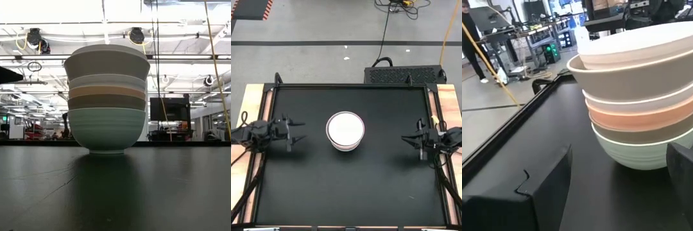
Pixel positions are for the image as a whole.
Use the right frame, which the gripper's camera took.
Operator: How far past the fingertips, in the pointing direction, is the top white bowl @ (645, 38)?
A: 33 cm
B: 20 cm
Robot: B: 20 cm
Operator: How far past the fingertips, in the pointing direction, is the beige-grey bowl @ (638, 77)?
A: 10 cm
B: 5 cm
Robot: A: 10 cm
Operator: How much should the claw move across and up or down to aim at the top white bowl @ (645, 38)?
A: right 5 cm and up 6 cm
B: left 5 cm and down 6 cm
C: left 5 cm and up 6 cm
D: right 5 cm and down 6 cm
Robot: A: right 5 cm and up 6 cm
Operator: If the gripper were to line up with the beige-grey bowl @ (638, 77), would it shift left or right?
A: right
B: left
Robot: A: right
